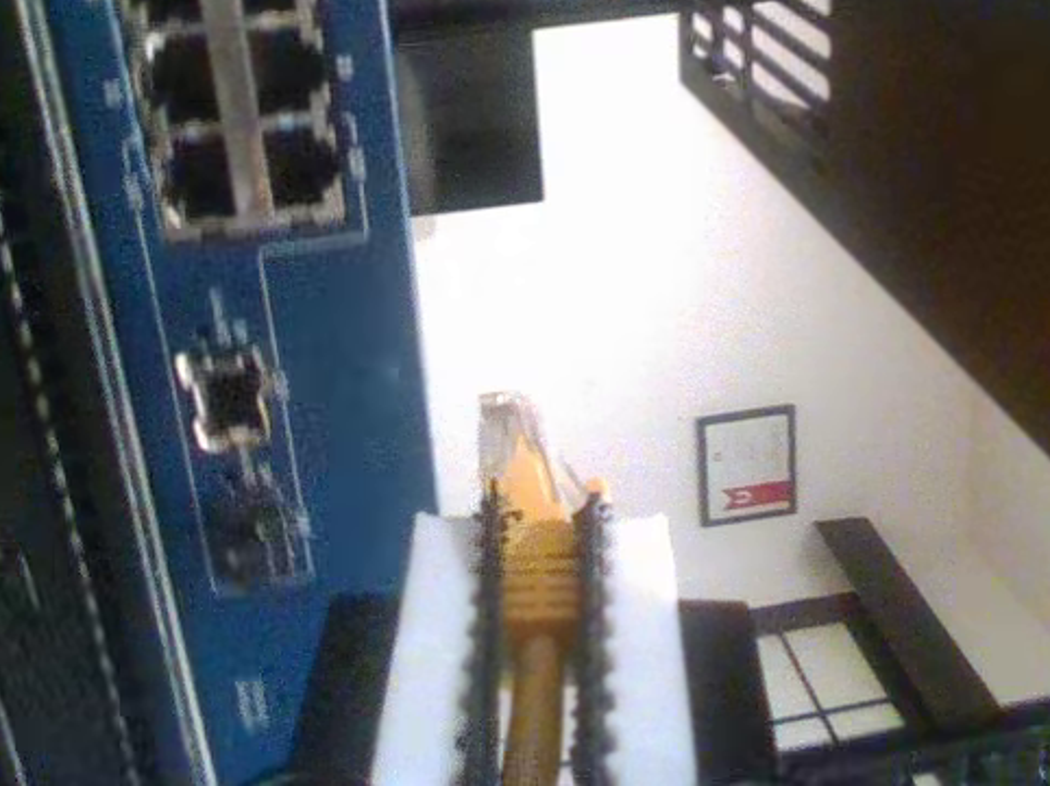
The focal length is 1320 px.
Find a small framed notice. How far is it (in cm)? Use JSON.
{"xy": [743, 447], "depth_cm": 398.5}
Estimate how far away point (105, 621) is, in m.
0.20
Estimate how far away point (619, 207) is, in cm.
353.5
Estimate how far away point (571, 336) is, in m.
3.65
